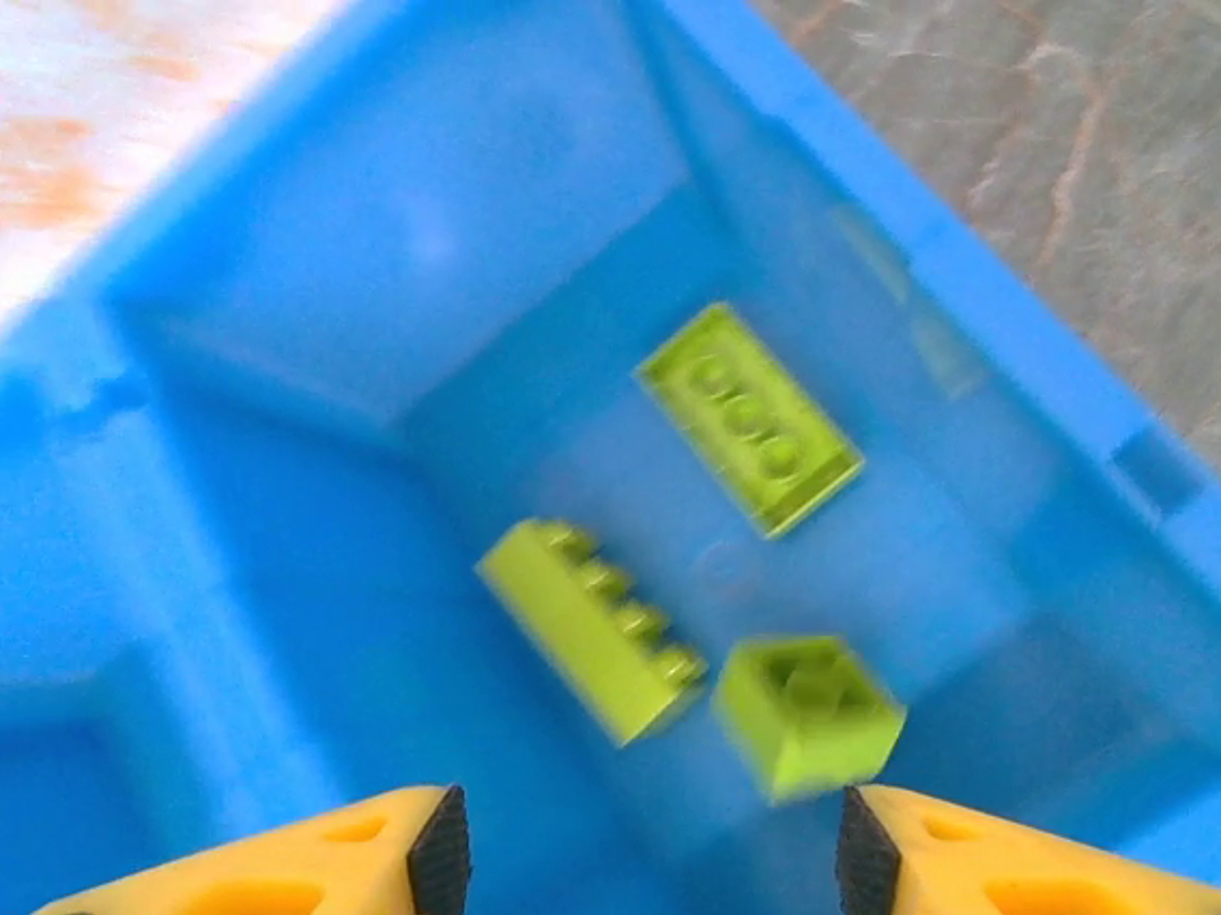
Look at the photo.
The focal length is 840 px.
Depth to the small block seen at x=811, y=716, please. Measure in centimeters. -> 19.0 cm
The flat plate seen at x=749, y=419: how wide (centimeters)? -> 3.4 cm
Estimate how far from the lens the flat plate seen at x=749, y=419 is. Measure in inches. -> 9.4 in
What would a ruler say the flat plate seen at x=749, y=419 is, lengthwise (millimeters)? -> 67 mm
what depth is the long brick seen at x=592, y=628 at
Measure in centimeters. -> 21.8 cm
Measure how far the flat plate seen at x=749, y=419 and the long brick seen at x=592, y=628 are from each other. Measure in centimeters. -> 7.3 cm
